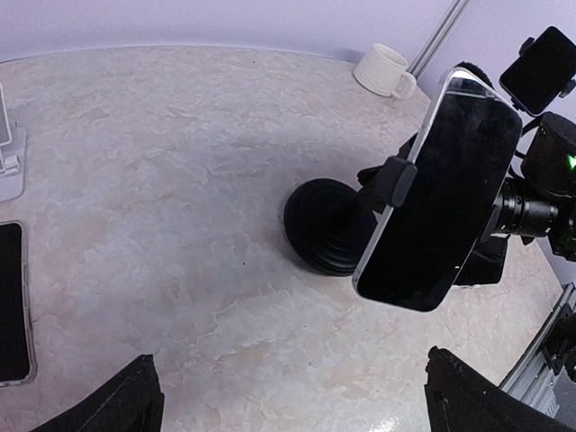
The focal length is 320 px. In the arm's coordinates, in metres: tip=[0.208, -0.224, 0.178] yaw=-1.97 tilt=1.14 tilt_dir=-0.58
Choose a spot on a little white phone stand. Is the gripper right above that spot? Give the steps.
Little white phone stand: at (16, 143)
Spot straight below the gripper: (217, 401)
Error right in the picture ≈ -0.281 m
Error up in the picture ≈ 0.222 m
Picture right, in the arm's axes = (cos(yaw), sin(yaw)) = (cos(-1.97), sin(-1.97)) = (-0.389, -0.921)
Picture up, in the arm's axes = (-sin(yaw), cos(yaw)) = (0.921, -0.389)
Move = error right * picture right + error up * picture up = -0.281 * (-0.389, -0.921) + 0.222 * (0.921, -0.389) = (0.314, 0.172) m
Goal = tip + move = (0.208, -0.224) + (0.314, 0.172) = (0.522, -0.052) m
Length of the move = sqrt(0.314^2 + 0.172^2) = 0.358 m
Lined up (within 0.02 m)? 0.358 >= 0.02, so no
